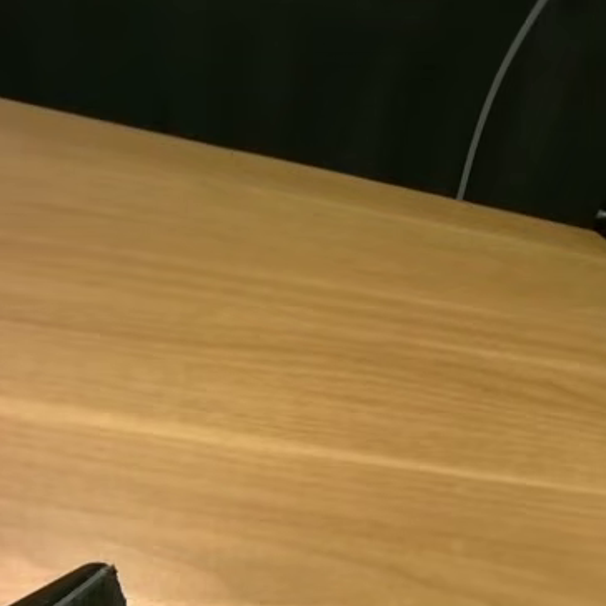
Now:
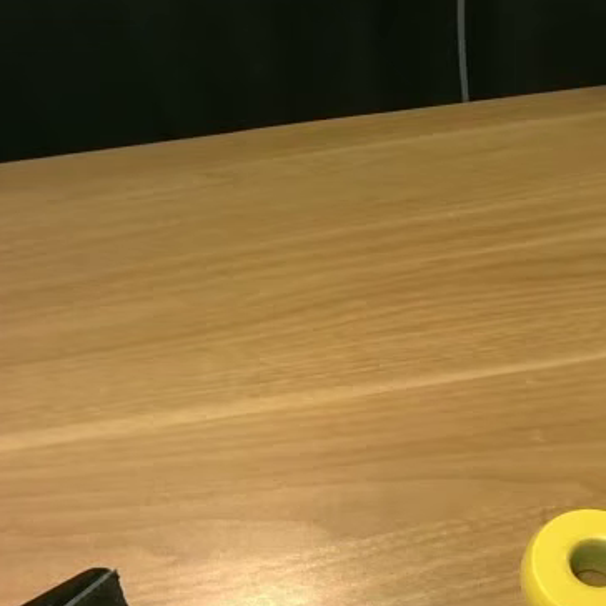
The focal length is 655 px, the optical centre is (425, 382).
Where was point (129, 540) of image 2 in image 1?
[5, 539]
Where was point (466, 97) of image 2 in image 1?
[461, 196]
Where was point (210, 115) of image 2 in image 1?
[214, 126]
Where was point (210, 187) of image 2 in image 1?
[195, 195]
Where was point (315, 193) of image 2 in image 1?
[297, 237]
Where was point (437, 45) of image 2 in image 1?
[449, 141]
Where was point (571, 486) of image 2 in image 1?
out of view
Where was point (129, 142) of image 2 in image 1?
[122, 121]
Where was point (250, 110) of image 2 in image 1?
[255, 135]
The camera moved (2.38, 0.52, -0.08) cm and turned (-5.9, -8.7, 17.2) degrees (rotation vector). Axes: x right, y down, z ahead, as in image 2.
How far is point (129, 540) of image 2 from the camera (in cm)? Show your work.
In image 1: (5, 539)
Lens distortion: small
Without the rotation = (5, 539) rotated by (5.9, 8.7, -17.2) degrees = (189, 552)
Shift in x = 189 - 129 = 60 px
Pixels from centre = 189 - 425 = -236 px
Depth = (focal length * move right - pixels from centre * move ahead) / shift = (655 * 2.38 - (-236) * (-0.08)) / 60 = (1558.9 - 18.88) / 60 = 1540.02 / 60 = 25.7 cm
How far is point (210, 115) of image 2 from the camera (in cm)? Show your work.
In image 1: (214, 126)
Lens distortion: small
Without the rotation = (214, 126) rotated by (5.9, 8.7, -17.2) degrees = (237, 120)
Shift in x = 237 - 210 = 27 px
Pixels from centre = 237 - 425 = -188 px
Depth = (focal length * move right - pixels from centre * move ahead) / shift = (655 * 2.38 - (-188) * (-0.08)) / 27 = (1558.9 - 15.04) / 27 = 1543.86 / 27 = 57.2 cm
